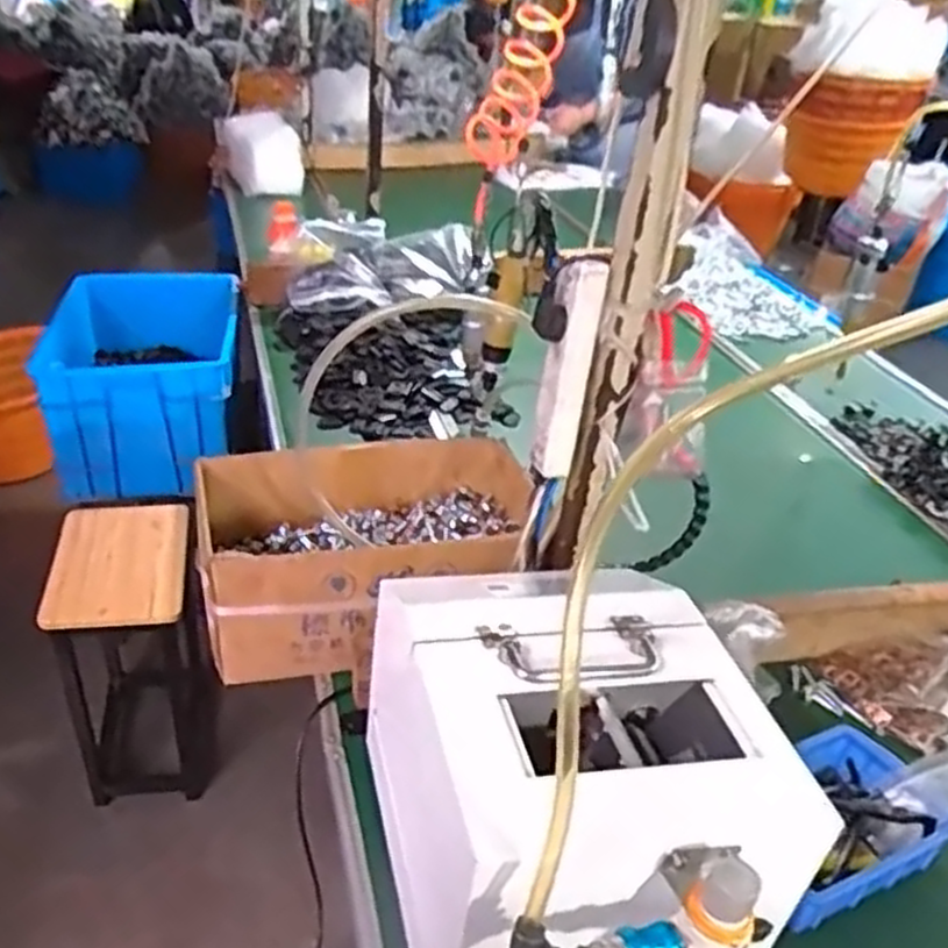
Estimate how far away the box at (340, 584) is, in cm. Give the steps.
Endpoints: (197, 561), (516, 561)
Actual span ≈ 36.3 cm
Apparent span = 516 − 197 = 319 px
Focal length ≈ 900 px
Distance = focal length × actual span ÷ apparent span = 900 × 36.3 ÷ 319 = 102.4 cm
